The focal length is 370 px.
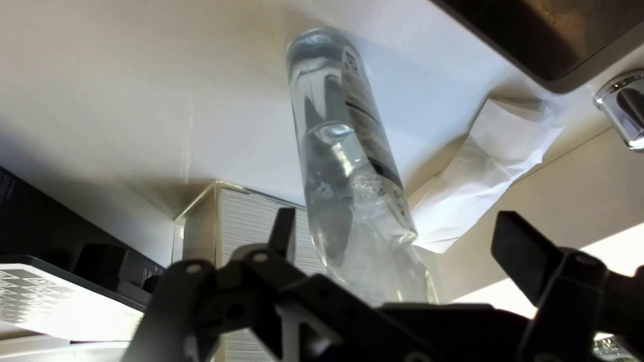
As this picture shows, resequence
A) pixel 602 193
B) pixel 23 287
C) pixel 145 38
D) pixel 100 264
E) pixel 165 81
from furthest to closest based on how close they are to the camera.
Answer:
1. pixel 602 193
2. pixel 100 264
3. pixel 23 287
4. pixel 165 81
5. pixel 145 38

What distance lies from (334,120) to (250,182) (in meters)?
0.20

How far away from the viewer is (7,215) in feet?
0.97

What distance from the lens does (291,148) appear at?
34.0 cm

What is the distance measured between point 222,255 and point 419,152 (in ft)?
0.71

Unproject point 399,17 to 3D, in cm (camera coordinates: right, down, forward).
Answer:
(4.9, -10.9, 24.3)

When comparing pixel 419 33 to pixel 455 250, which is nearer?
pixel 419 33

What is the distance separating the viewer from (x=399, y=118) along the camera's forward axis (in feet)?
1.07

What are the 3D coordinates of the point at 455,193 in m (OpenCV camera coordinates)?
(0.135, 0.011, 0.380)

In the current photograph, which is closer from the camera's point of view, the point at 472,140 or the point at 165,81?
the point at 165,81

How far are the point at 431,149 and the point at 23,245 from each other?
37.1cm

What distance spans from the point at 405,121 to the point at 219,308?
0.860 ft

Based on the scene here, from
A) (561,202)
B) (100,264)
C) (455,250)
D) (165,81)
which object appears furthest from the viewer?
(455,250)

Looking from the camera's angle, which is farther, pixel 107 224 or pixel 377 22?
pixel 107 224

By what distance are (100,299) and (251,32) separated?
25.9cm

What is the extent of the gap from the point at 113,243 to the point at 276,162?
0.23 metres

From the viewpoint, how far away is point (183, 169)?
0.34m

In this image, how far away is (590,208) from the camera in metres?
0.39

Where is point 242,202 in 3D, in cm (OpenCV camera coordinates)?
(-8.3, 2.1, 37.2)

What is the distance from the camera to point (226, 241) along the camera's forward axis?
33.3 centimetres

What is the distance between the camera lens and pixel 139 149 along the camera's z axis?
1.018ft

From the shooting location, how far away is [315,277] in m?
0.10

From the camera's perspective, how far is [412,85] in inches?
11.66
